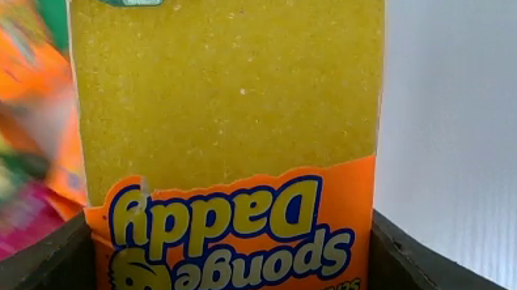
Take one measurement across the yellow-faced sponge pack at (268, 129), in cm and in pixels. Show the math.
Real size ≈ 6.2 cm
Opposite edges: (80, 129), (377, 129)
Size in pixels = 377 - 80 = 297 px
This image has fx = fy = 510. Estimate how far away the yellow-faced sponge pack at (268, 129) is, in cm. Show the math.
Depth = focal length · real size / size in pixels = 510 · 6.2 / 297 = 10.6 cm
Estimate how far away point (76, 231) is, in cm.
11.5
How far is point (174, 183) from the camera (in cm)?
10.7
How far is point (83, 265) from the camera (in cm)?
10.7
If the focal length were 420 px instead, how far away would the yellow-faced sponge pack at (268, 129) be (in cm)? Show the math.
Depth = focal length · real size / size in pixels = 420 · 6.2 / 297 = 8.8 cm
